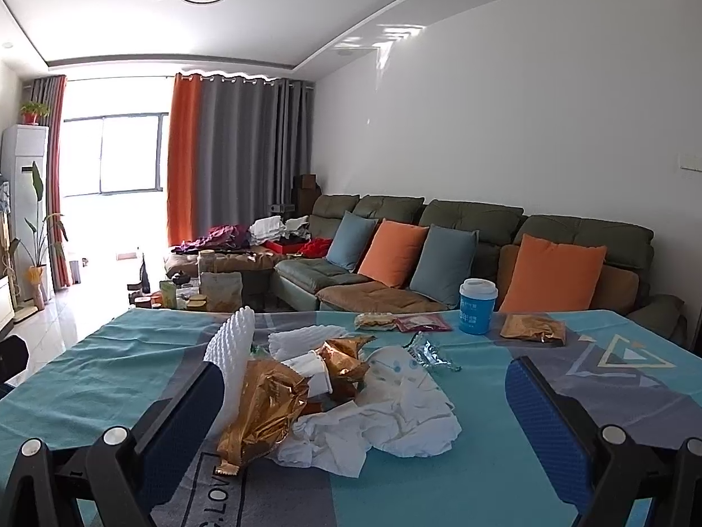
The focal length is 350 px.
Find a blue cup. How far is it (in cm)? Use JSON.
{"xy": [477, 293], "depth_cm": 49.8}
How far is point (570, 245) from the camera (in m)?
1.24
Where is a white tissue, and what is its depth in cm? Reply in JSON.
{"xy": [402, 415], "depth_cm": 25.9}
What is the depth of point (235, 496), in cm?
19.1
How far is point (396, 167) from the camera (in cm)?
280.5
